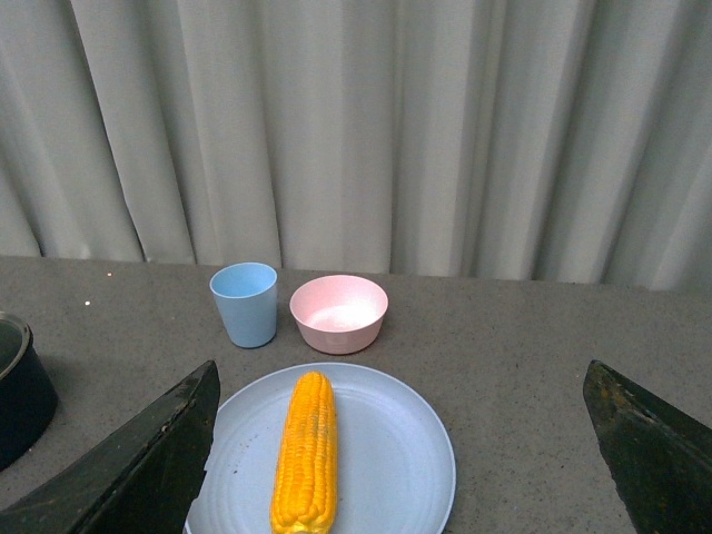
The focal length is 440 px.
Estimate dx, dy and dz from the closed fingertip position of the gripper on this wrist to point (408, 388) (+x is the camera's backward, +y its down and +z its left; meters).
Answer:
(-0.336, 0.092, -0.043)

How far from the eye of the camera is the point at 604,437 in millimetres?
92

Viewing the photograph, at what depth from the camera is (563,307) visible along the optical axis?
60.6 centimetres

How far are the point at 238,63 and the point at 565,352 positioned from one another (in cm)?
52.7

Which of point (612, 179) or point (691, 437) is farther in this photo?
point (612, 179)

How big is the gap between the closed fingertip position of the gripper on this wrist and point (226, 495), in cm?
32.8

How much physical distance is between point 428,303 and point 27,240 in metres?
0.67

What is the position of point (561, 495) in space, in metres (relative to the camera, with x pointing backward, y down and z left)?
(-0.370, 0.188, -0.173)

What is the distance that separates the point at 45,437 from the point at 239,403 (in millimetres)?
195

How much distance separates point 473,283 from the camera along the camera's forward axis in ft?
2.17

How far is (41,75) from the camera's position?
0.56 meters

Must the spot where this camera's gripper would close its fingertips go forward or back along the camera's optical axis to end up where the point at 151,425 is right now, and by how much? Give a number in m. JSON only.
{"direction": "back", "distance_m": 0.025}

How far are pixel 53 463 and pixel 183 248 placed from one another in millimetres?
368

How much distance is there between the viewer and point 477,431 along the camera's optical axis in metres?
0.43

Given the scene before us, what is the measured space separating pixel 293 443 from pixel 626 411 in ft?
1.02

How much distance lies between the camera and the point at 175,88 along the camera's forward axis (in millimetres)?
584

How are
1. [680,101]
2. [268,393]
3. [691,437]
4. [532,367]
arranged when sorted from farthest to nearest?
[680,101] → [532,367] → [268,393] → [691,437]

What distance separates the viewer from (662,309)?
1.966ft

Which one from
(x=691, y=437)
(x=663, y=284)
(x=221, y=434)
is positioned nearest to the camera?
(x=691, y=437)

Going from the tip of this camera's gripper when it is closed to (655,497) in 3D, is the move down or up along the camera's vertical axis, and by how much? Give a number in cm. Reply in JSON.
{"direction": "down", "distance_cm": 1.8}

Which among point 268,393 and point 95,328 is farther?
point 95,328

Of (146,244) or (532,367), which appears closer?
(532,367)

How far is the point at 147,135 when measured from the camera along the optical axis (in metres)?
0.59

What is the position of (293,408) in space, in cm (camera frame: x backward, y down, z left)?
(-39.6, 12.2, 5.7)

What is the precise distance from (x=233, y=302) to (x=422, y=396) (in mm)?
229

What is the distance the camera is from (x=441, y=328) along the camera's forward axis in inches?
22.38

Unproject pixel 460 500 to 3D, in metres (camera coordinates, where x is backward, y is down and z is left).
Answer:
(-0.369, 0.191, -0.087)
